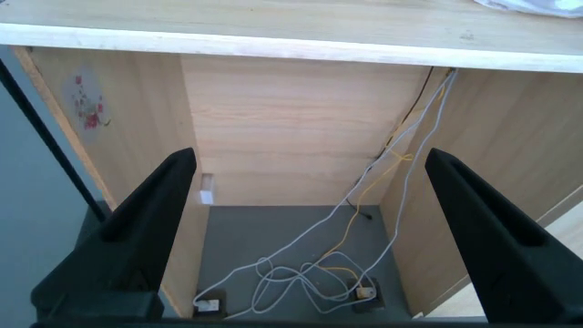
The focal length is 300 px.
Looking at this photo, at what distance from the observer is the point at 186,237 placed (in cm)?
94.2

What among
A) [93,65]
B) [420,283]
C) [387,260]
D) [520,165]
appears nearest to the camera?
[93,65]

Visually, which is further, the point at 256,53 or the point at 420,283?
the point at 420,283

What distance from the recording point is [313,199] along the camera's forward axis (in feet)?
4.430

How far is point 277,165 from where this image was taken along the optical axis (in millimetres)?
1173

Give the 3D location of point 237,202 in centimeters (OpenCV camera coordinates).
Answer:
(-23.7, 13.9, 133.3)

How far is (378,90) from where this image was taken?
948 mm

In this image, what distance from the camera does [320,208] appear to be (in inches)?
53.71

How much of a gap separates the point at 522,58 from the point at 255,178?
1.020 metres

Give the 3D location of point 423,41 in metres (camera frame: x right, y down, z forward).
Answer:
(0.114, -0.113, 0.267)

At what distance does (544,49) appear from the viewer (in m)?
0.294

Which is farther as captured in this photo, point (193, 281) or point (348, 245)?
point (348, 245)

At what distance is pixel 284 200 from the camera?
1.345 meters

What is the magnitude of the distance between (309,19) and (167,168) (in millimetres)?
234

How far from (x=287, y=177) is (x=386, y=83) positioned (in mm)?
517

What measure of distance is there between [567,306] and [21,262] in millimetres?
1478

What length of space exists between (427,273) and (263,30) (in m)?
1.019

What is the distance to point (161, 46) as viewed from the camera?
0.771 feet

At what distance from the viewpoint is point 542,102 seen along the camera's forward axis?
635mm

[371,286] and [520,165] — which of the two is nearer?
[520,165]

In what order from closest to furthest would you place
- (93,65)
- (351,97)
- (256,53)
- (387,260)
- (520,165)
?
(256,53) → (93,65) → (520,165) → (351,97) → (387,260)

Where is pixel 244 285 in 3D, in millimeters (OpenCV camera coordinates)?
(-176, 426, 1140)

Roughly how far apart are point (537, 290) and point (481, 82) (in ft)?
2.855
